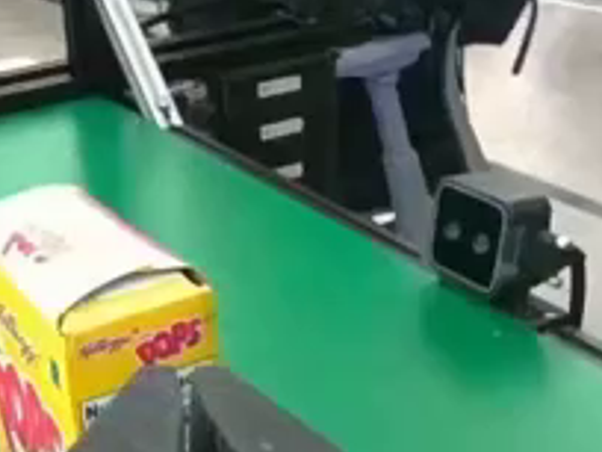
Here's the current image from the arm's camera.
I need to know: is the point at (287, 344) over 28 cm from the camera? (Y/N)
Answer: Y.
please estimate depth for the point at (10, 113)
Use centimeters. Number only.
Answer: 74.6
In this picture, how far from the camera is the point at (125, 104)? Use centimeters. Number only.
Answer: 77.7
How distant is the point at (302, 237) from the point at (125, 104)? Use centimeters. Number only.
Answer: 30.1
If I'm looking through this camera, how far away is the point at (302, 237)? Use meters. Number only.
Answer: 0.536
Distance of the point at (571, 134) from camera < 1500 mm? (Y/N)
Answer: N.
